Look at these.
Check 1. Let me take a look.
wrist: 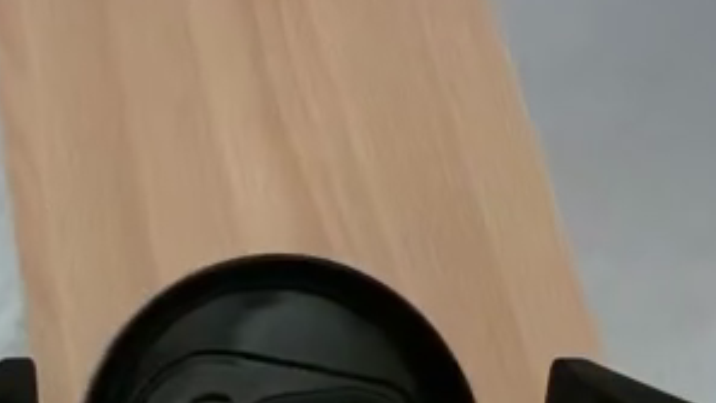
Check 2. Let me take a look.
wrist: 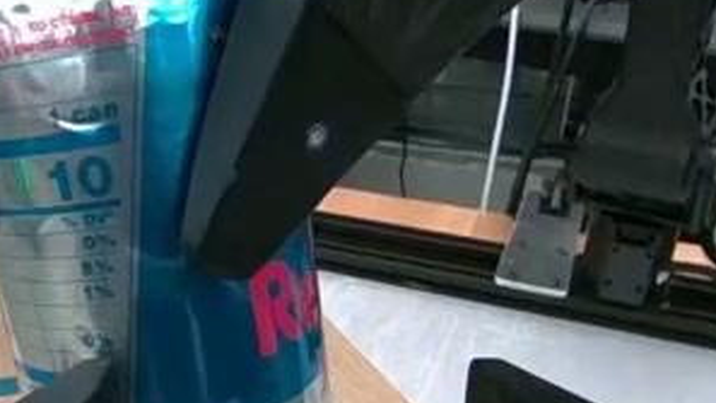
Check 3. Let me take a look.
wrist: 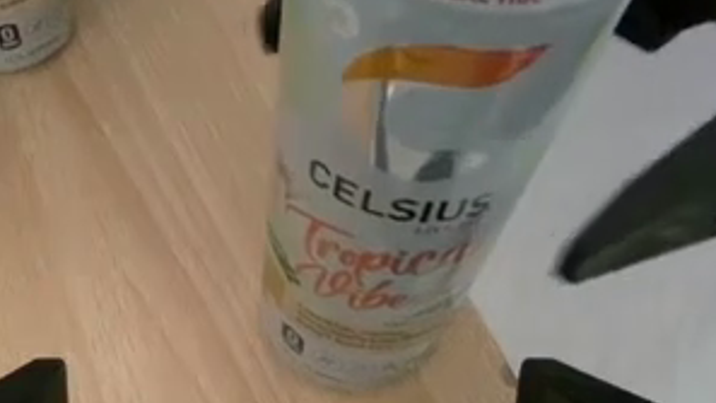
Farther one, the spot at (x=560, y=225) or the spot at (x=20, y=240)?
spot at (x=560, y=225)
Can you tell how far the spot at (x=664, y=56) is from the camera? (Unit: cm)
55.6
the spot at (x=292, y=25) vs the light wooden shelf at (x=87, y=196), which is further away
light wooden shelf at (x=87, y=196)
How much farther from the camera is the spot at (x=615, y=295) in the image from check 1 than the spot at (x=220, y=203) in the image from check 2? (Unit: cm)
37.3
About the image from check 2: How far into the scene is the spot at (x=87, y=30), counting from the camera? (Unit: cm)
9.6
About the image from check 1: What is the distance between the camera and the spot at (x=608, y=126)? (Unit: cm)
50.8
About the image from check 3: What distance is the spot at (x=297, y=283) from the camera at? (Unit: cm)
18.7
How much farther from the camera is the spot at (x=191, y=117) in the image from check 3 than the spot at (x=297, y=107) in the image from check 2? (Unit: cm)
19.3
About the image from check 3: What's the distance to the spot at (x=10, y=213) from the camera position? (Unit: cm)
25.4
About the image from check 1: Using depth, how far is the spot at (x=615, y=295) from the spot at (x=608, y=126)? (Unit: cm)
10.5
